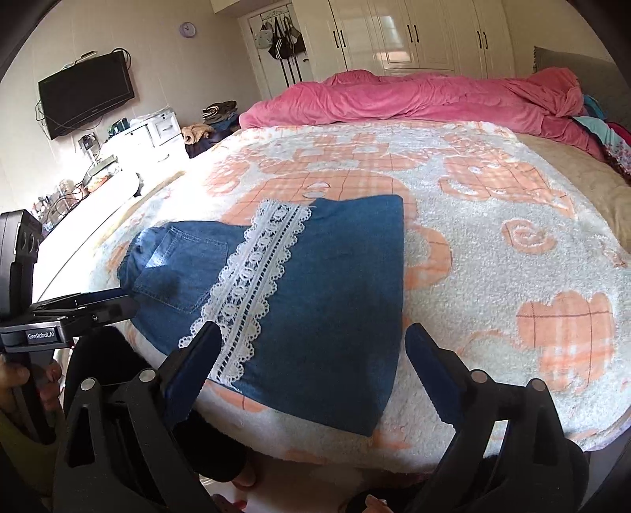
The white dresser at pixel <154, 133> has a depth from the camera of 1272 mm.
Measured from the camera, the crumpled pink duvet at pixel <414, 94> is 629 mm away.
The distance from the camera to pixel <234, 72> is 2300 mm.
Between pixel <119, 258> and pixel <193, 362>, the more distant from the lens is pixel <119, 258>.
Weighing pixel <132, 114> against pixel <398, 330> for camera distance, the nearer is pixel <398, 330>.
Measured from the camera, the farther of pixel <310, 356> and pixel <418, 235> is pixel <418, 235>.
